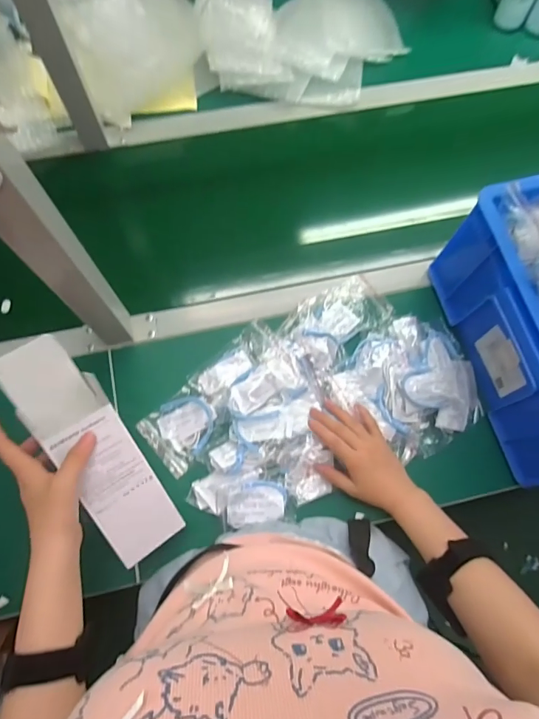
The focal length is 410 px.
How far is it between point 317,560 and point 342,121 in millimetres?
863

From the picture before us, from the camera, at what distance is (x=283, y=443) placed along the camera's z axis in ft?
1.669

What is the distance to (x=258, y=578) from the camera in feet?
1.038

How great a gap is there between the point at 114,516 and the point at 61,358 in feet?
0.580

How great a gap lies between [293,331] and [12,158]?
37.1cm

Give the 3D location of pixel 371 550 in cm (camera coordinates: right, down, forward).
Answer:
(10.4, 19.5, 41.9)

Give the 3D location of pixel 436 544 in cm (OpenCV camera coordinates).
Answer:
(17.6, 19.4, 43.4)

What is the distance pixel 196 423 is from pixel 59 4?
2.277ft

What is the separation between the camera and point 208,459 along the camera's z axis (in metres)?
0.516

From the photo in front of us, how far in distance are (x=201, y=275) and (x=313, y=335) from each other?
2.095ft

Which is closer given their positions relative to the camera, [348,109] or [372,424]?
[372,424]

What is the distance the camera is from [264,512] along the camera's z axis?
0.497 metres

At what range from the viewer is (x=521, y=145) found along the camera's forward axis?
74.2 cm

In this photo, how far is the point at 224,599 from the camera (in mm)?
300

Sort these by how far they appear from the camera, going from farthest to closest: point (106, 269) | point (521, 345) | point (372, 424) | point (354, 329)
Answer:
1. point (106, 269)
2. point (354, 329)
3. point (372, 424)
4. point (521, 345)

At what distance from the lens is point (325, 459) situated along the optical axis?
522 mm

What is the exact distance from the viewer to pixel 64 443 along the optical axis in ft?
1.286

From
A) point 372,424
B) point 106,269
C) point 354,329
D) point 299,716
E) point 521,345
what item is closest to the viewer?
point 299,716

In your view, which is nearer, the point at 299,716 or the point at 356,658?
the point at 299,716

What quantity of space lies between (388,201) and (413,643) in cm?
90.3

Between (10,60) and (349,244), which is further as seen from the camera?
(349,244)

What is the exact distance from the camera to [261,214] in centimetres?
103.9

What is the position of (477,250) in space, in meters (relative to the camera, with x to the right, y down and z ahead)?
(0.249, -0.130, 0.499)
